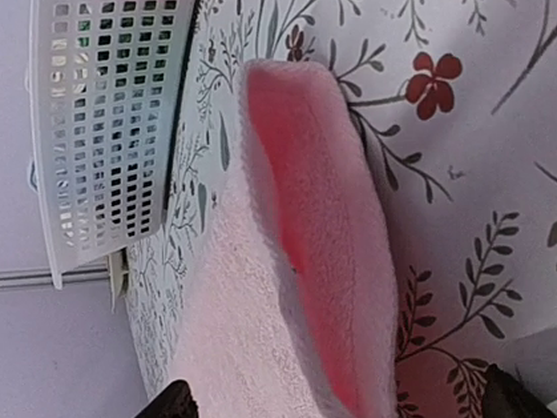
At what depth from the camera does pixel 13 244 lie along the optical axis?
819 millimetres

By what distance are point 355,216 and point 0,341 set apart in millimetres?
969

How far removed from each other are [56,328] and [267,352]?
2.822ft

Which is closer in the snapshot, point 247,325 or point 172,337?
point 247,325

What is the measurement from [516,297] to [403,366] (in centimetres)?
4.8

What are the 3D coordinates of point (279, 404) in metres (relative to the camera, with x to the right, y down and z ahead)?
(-0.001, 0.087, 0.190)

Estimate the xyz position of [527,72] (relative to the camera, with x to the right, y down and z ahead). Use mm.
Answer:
(50, -27, 79)

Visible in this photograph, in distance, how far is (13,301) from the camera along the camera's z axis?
88.0 cm

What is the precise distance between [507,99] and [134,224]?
336 mm

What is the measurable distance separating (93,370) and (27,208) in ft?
1.158

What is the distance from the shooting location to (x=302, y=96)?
0.137m

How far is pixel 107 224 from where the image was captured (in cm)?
35.1

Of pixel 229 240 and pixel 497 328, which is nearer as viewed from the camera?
pixel 497 328

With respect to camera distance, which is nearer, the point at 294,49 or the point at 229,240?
the point at 294,49

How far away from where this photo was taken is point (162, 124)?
12.73 inches

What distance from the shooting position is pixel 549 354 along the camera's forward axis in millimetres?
79

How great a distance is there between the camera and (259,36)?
7.63 inches

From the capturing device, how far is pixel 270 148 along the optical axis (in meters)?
0.135

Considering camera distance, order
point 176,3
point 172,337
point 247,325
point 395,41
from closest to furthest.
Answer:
point 395,41, point 247,325, point 176,3, point 172,337

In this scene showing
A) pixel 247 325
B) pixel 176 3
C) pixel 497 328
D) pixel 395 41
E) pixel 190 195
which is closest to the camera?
pixel 497 328

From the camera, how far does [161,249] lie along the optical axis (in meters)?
0.445

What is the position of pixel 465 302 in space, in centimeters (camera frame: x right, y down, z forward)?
(4.4, 2.3, 10.0)

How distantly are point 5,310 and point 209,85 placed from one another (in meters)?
0.871
